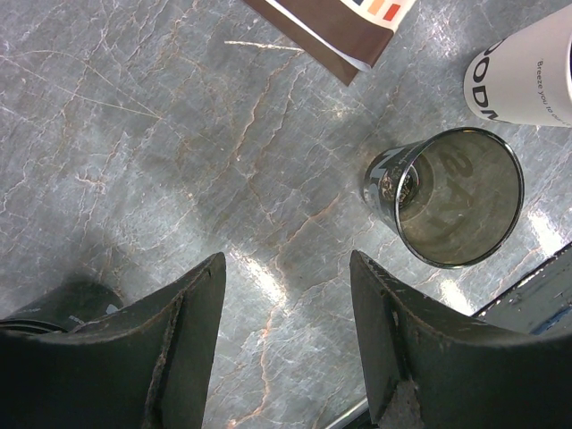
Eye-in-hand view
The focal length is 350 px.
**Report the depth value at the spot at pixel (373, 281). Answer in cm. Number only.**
10.8

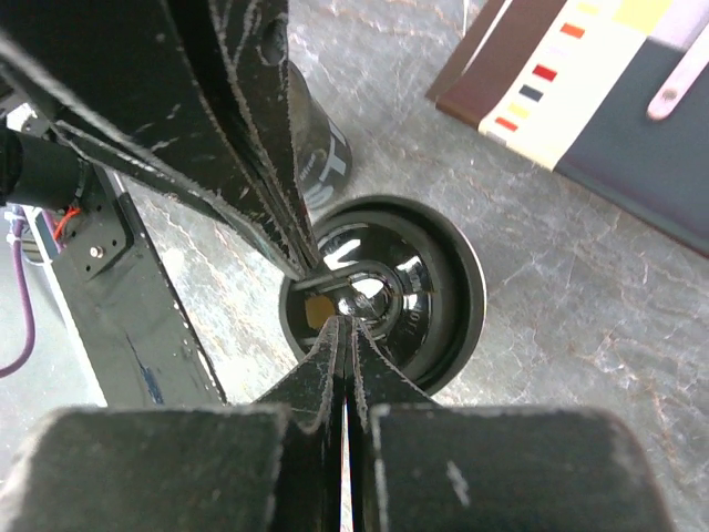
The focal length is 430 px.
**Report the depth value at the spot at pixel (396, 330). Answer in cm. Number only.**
16.4

